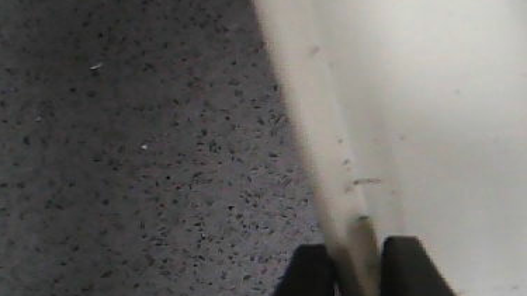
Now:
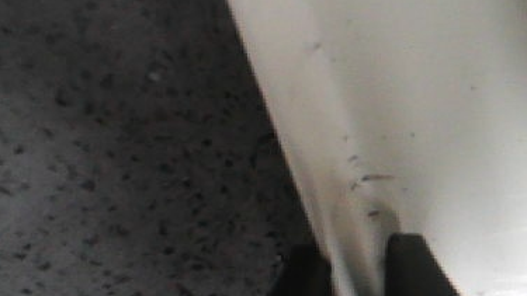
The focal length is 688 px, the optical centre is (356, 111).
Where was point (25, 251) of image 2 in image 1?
[63, 243]
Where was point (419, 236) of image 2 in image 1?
moved
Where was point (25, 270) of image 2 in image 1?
[61, 253]
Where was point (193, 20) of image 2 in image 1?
[164, 122]
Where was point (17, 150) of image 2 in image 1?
[67, 188]
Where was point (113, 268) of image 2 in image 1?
[111, 250]
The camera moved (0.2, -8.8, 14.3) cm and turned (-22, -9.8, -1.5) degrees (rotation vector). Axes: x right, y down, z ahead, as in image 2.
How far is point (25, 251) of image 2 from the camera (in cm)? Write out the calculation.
In image 1: (63, 243)
Lens distortion: small
Corrected for the turn = (63, 243) rotated by (22, 9.8, 1.5) degrees = (195, -31)
Disparity in y = -31 - 251 = -282 px
Pixels from centre = -31 - 111 = -142 px
Depth = (focal length · move down - pixels from centre · move ahead) / disparity = (688 · (-8.8) - (-142) · 14.3) / (-282) = (-6054.4 - (-2030.6)) / (-282) = -4023.8 / (-282) = 14.3 cm
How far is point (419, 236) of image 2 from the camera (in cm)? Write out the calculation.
In image 1: it moved, so can't triangulate
Depth by eye ≈ 12.7 cm
